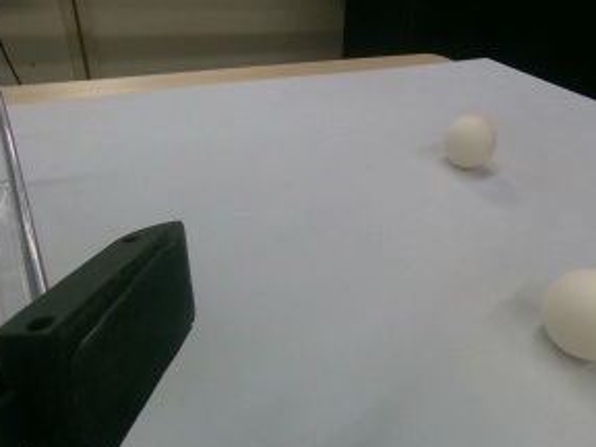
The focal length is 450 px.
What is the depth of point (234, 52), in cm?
154.1
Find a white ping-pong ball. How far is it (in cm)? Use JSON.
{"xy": [584, 330], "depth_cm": 18.4}
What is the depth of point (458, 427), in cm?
16.3
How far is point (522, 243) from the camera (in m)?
0.270
